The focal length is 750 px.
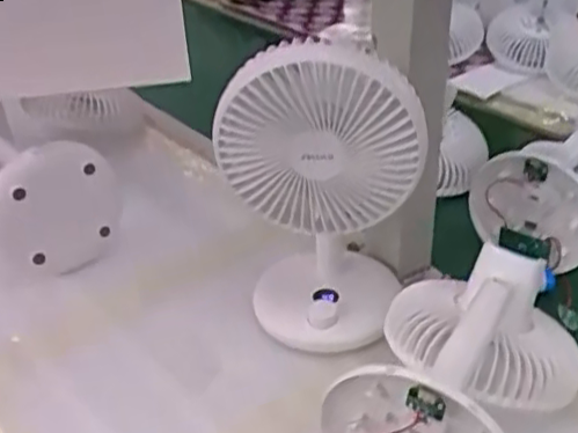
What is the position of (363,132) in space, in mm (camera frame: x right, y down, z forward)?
(45, -51, 448)

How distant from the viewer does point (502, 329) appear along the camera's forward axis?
45.2 centimetres

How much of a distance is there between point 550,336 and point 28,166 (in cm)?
41.3

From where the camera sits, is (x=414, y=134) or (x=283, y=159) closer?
(x=414, y=134)

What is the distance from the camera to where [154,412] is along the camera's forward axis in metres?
0.548

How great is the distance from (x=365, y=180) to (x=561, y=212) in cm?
19.9

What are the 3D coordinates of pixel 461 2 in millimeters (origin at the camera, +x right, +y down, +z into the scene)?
(213, -264, 914)

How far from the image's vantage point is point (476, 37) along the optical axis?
36.44 inches

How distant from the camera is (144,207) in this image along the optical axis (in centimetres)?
70.6

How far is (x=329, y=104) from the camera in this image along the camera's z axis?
0.432 m

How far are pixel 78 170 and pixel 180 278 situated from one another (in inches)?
5.15

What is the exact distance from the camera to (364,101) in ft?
1.394

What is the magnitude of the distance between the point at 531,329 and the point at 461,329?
2.88 inches

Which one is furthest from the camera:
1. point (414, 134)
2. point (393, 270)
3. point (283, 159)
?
point (393, 270)

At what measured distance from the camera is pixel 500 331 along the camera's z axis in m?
0.450

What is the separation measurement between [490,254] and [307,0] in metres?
0.729

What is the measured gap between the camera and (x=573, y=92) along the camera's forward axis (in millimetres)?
863

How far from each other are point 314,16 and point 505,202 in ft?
1.862

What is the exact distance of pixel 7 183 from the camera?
631mm

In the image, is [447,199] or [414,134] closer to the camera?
[414,134]

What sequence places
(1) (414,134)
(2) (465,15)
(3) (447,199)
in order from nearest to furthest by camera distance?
(1) (414,134), (3) (447,199), (2) (465,15)

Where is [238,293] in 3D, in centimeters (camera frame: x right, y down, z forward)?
(-3.8, 5.8, 56.7)

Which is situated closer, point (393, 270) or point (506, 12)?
point (393, 270)
